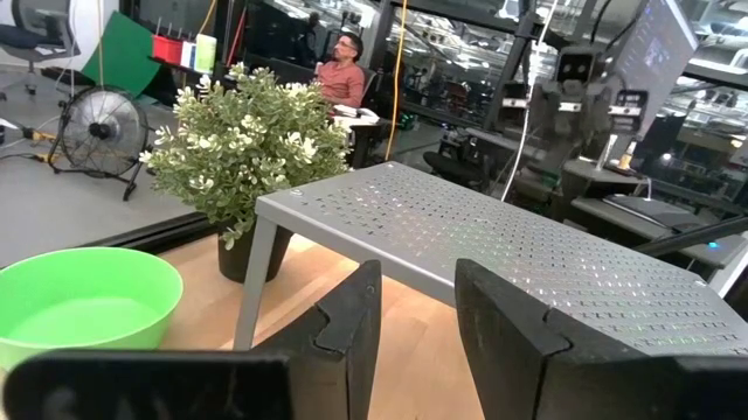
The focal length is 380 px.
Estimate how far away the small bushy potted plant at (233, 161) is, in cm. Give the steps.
Real size ~ 14.7 cm
Endpoints: (192, 206), (304, 85)
Size in pixels = sqrt((304 - 192)**2 + (206 - 85)**2) = 165 px
Distance = focal length * real size / size in pixels = 380 * 14.7 / 165 = 33.9 cm
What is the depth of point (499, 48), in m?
2.722
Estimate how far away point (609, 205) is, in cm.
112.8
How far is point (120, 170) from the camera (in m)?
2.322
